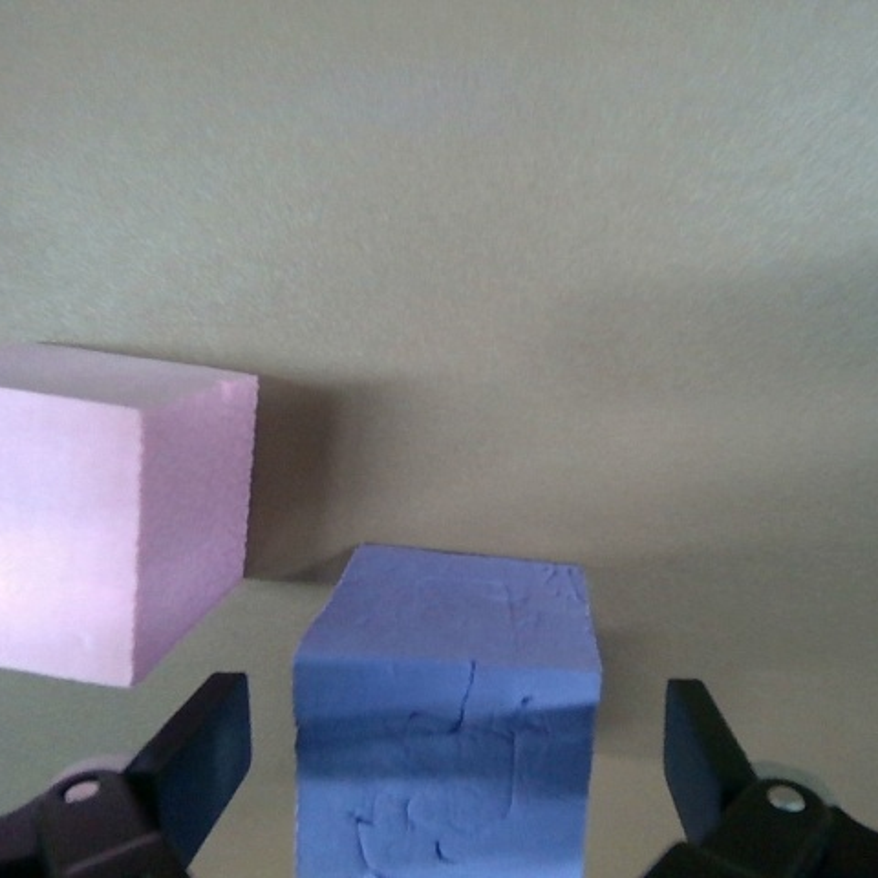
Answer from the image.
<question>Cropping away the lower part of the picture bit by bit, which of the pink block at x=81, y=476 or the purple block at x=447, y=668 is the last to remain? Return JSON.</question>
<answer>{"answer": "the pink block"}</answer>
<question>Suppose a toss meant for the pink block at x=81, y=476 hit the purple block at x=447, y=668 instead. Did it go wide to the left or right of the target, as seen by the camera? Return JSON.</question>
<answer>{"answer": "right"}</answer>
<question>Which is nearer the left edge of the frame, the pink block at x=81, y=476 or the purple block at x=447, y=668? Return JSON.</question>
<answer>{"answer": "the pink block"}</answer>
